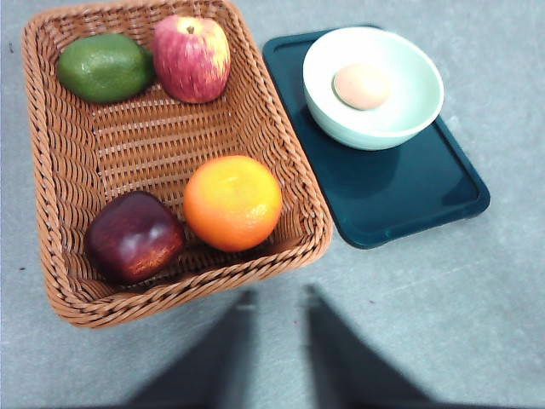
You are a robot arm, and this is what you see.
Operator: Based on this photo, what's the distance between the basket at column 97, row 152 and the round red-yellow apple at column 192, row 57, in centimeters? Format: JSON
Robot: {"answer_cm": 12.0}
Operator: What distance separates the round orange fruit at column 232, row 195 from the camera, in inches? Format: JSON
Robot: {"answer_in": 11.0}
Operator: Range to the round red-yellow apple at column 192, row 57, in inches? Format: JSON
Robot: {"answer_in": 13.1}
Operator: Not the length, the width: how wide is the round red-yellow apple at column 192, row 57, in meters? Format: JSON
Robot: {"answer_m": 0.067}
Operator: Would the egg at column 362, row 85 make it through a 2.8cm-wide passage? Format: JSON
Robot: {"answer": false}
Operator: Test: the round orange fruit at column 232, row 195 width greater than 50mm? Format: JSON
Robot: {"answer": true}
